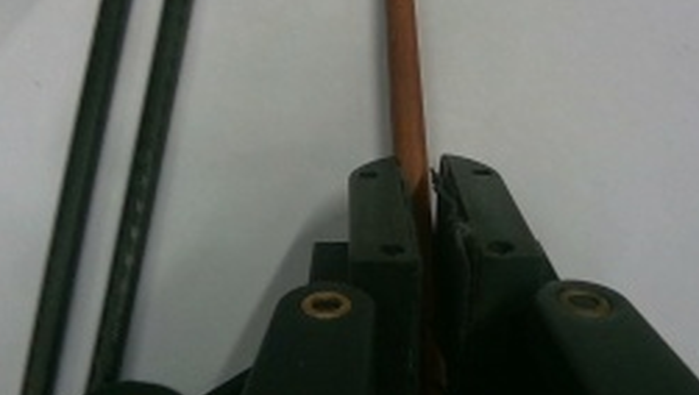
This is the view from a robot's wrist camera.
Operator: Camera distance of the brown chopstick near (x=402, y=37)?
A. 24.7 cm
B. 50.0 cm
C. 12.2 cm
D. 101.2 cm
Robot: C
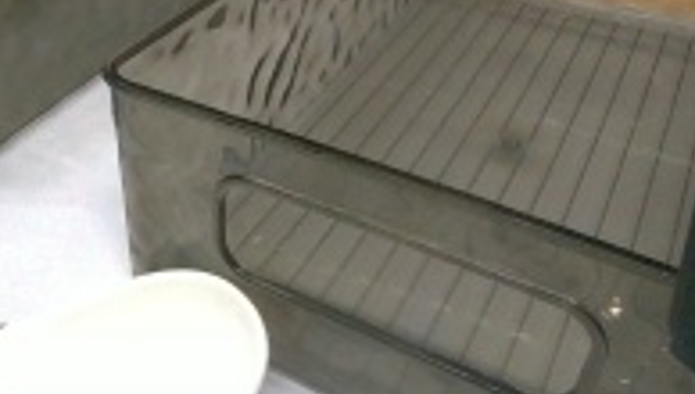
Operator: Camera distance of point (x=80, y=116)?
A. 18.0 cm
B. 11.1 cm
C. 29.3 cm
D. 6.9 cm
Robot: C
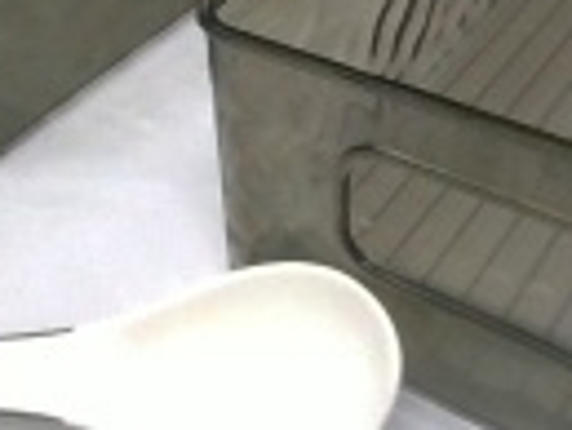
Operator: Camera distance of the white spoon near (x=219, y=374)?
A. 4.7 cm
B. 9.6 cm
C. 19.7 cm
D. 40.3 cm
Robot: C
